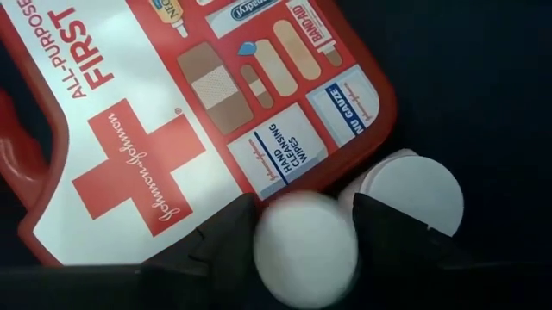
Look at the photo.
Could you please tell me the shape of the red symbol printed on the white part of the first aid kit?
A cross
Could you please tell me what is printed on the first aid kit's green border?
The kit's border is actually red, not green.
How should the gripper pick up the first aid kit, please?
Grasp it by its handle.
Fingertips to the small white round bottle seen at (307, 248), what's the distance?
Around 2.0 centimetres.
